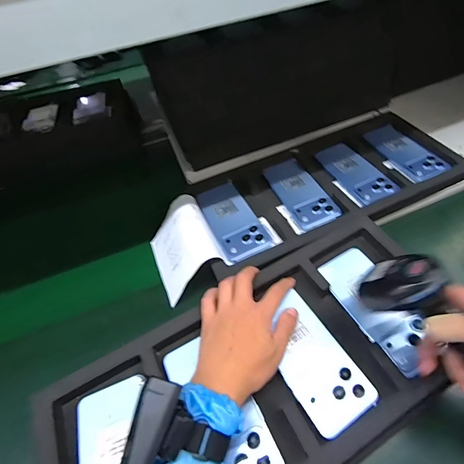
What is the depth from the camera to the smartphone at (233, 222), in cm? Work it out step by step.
Edge pixels: (215, 187), (257, 254)
Physical size parallel to the image plane ~ 13.2 cm
Size in pixels = sqrt((257 - 215)**2 + (254 - 187)**2) = 79 px
Focal length ~ 320 px
Depth = focal length * physical size / size in pixels = 320 * 13.2 / 79 = 53.5 cm
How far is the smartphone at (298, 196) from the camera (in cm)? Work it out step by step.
Edge pixels: (276, 164), (321, 225)
Physical size parallel to the image plane ~ 13.4 cm
Size in pixels = sqrt((321 - 276)**2 + (225 - 164)**2) = 76 px
Depth = focal length * physical size / size in pixels = 320 * 13.4 / 76 = 56.4 cm
